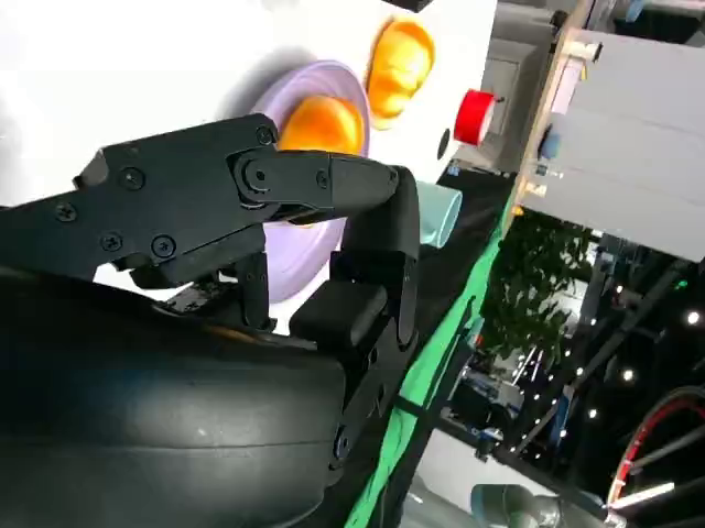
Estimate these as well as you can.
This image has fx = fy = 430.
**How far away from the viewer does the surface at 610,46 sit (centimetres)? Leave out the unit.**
179.7

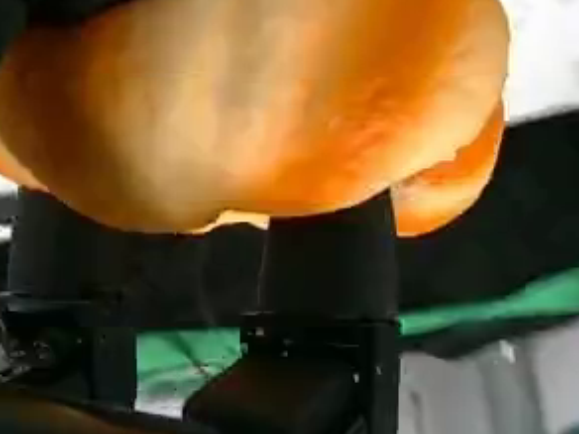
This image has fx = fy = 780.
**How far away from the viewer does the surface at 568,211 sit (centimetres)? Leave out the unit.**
79.8

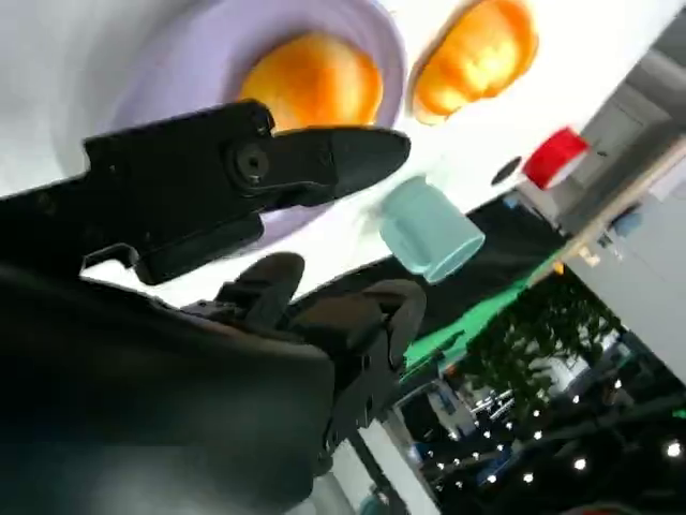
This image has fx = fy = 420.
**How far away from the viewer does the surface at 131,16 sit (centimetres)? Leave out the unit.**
17.1

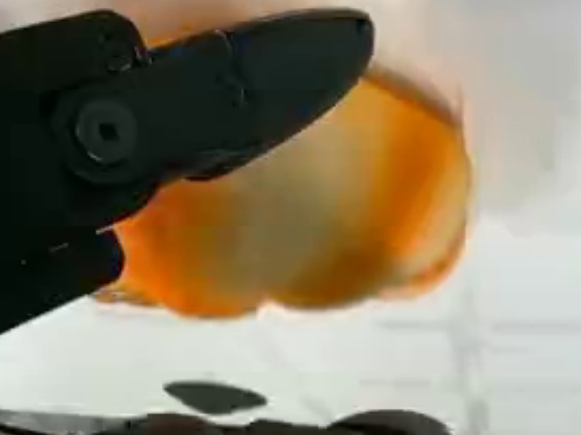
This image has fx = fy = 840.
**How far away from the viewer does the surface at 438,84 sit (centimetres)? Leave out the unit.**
17.6

